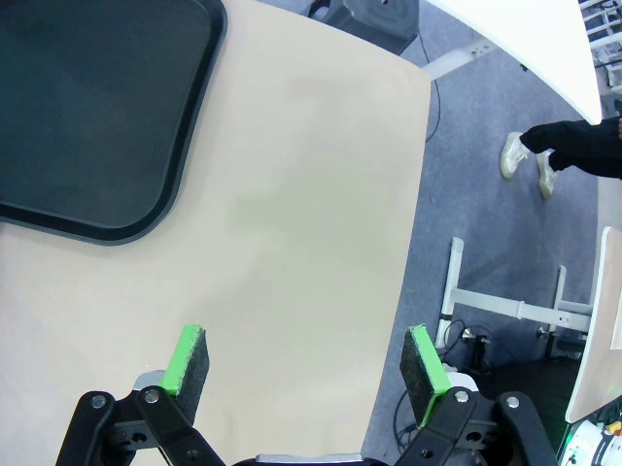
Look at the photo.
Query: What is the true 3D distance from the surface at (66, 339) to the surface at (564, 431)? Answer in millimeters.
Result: 1289 millimeters
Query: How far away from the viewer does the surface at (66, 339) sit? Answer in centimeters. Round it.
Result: 26 centimeters
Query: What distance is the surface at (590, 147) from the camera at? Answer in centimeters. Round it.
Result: 111 centimeters
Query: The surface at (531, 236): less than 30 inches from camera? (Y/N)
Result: N
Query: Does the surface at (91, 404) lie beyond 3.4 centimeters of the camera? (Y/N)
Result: Y
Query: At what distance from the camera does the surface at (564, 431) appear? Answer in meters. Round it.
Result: 0.80 meters
